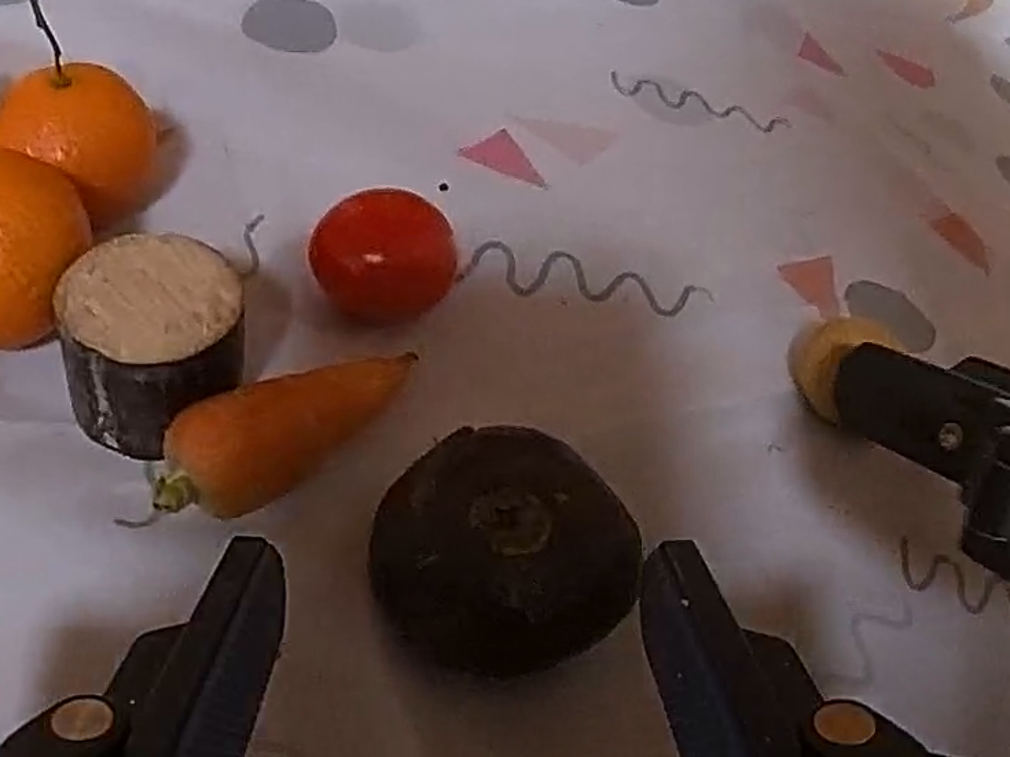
**Question:** Could you estimate how far the red tomato is from the camera?
[1] 9.4 centimeters
[2] 55.7 centimeters
[3] 17.0 centimeters
[4] 30.8 centimeters
**Answer:** 3

**Question:** Say how far the red tomato @ column 385, row 252 is from the carrot @ column 248, row 444.
[1] 5.4 centimeters
[2] 7.7 centimeters
**Answer:** 1

**Question:** Let me know whether the red tomato exceeds 5 centimeters in width.
[1] No
[2] Yes
**Answer:** 1

**Question:** Distance of the carrot from the lens?
[1] 5.4 centimeters
[2] 13.3 centimeters
[3] 8.5 centimeters
**Answer:** 2

**Question:** Can you estimate how wide the carrot actually is?
**Answer:** 1.8 centimeters

